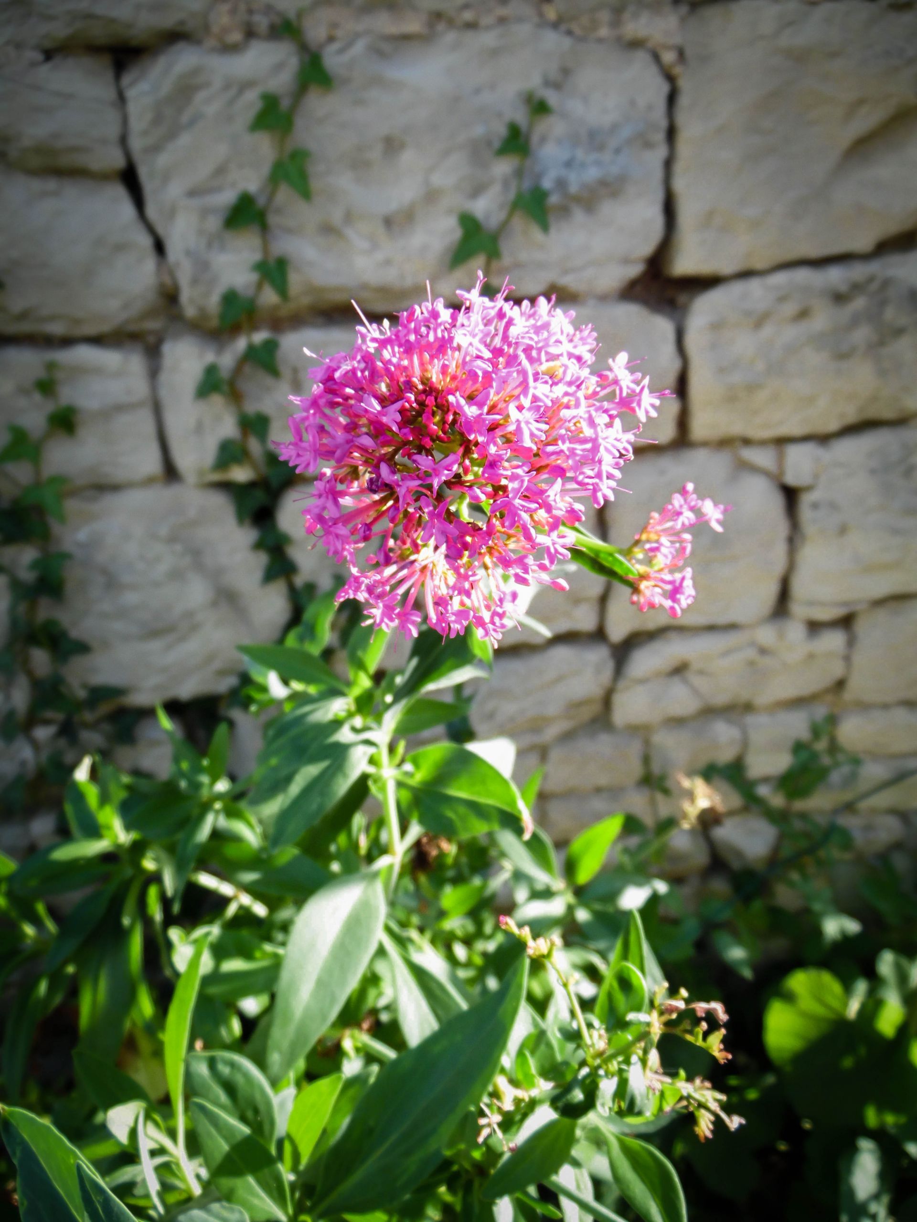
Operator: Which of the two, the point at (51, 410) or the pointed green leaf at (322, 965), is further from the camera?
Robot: The point at (51, 410) is deeper.
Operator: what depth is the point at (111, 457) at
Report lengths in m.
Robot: About 0.487 meters from the camera.
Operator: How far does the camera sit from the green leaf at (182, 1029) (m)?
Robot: It's roughly 0.288 meters from the lens.
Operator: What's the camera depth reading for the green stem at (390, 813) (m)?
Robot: Roughly 0.326 meters from the viewpoint.
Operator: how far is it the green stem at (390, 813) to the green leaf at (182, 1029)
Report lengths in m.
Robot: Around 0.084 meters, point to point.
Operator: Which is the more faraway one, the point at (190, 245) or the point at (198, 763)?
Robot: The more distant is the point at (190, 245).
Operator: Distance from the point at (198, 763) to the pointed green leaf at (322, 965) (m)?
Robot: Straight line: 0.106 meters.
